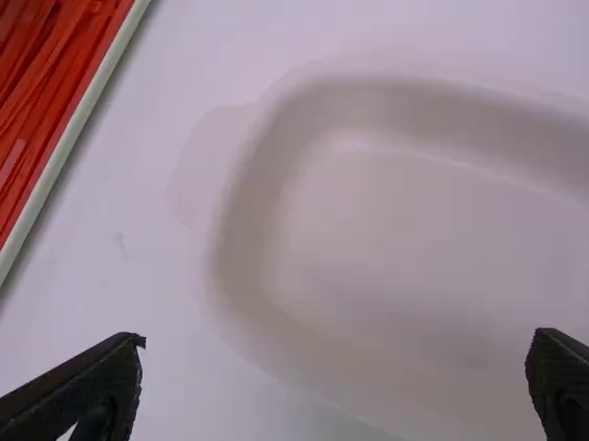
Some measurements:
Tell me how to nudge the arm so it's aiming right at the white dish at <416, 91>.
37 mm to the right and 37 mm up
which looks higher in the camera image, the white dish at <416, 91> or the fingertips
the white dish at <416, 91>
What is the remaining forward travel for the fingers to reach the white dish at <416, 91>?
around 125 mm
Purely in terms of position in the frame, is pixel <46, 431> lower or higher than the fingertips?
lower
